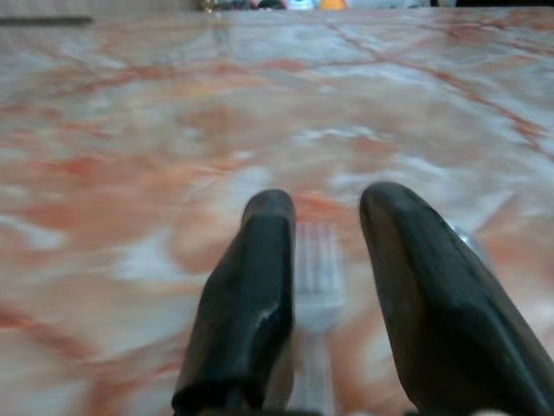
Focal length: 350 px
> If you stretched a string from the silver fork near 318,286 straight to point 170,291, how long would it be?
approx 71 millimetres
> If you stretched a string from point 83,363 straight to point 28,281, how long would it be?
approx 66 millimetres
> If you stretched a string from point 33,116 straight to point 356,117, how long would it be?
approx 316 millimetres
> If you stretched a string from point 350,185 straight to point 123,170, how long would it be?
approx 164 millimetres
> From the camera, how far is the silver fork near 318,286?
Looks like 166 millimetres.
> Is point 28,281 nearer to the camera than point 350,185, or the other way round?
Point 28,281 is closest.
> Please tell me the depth of point 83,363 as seen from the camera.
I'd estimate 143 millimetres.
> Estimate the camera's range to point 123,170.
That's 259 millimetres.
